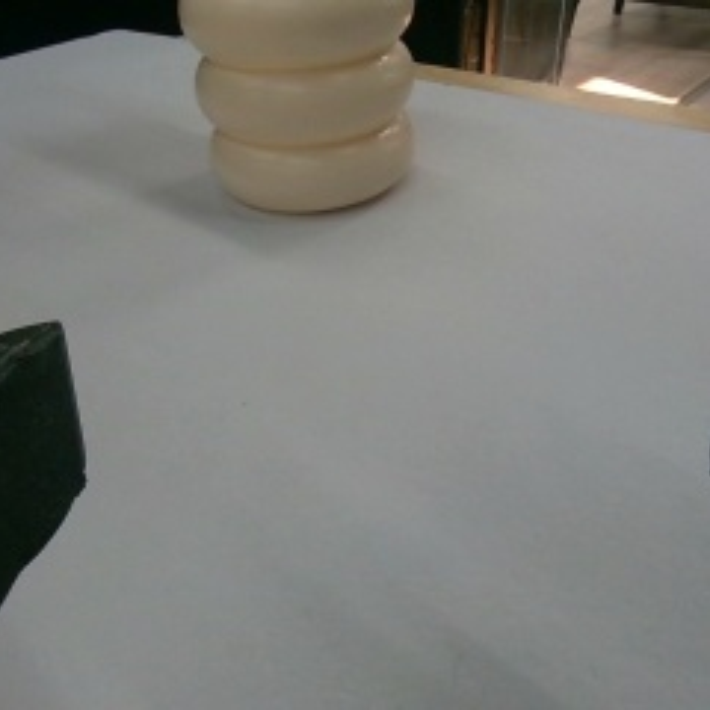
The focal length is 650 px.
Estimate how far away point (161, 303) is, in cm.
25.5
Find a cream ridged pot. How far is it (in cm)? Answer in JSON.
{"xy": [306, 66], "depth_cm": 26.3}
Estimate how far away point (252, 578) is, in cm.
15.7
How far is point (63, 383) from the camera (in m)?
0.086
